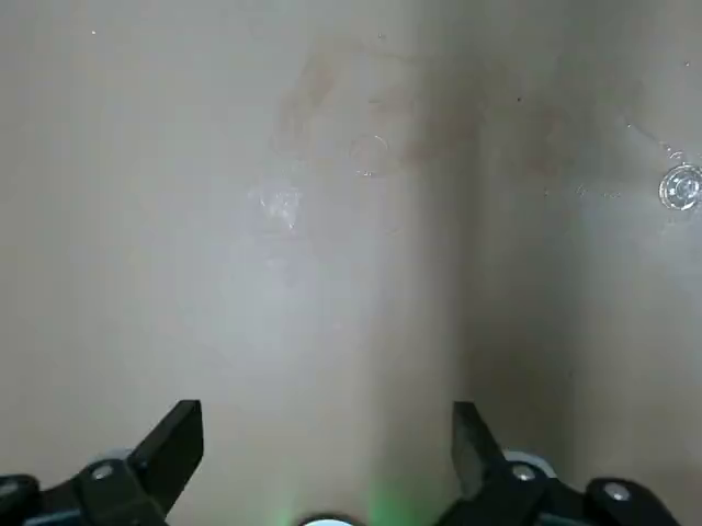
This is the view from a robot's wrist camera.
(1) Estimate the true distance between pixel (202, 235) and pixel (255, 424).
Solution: Approximately 12.1 inches.
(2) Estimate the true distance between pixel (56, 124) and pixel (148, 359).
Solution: Approximately 13.8 inches.
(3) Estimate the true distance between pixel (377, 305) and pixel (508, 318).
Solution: Approximately 7.5 inches.
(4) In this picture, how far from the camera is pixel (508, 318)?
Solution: Approximately 24.2 inches.
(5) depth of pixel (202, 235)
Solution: Approximately 23.4 inches.
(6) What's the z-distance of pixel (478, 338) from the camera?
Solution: Approximately 24.5 inches.
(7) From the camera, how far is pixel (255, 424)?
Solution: Approximately 26.2 inches.
